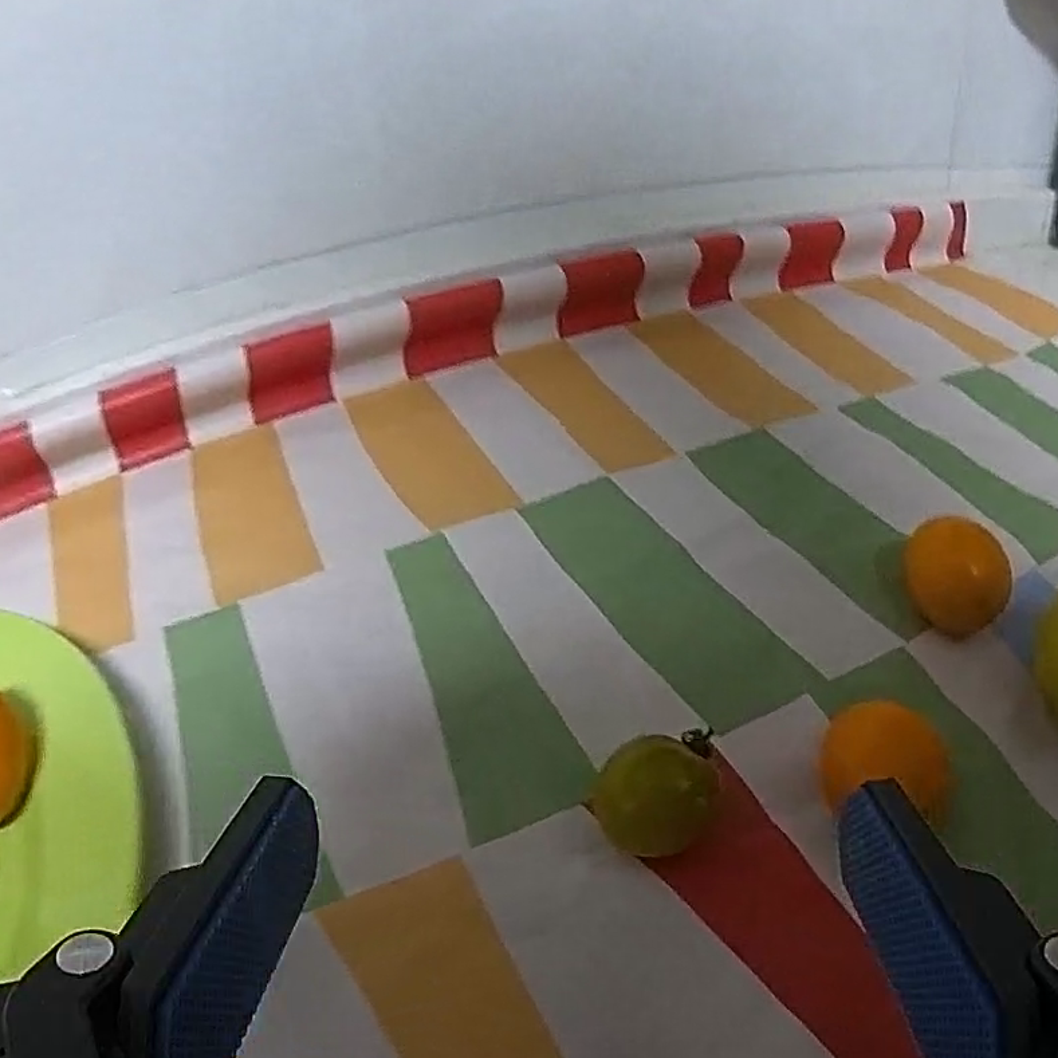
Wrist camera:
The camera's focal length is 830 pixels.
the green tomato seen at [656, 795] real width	3.0 cm.
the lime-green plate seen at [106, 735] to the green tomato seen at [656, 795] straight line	14.2 cm.
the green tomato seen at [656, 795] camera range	17.4 cm.
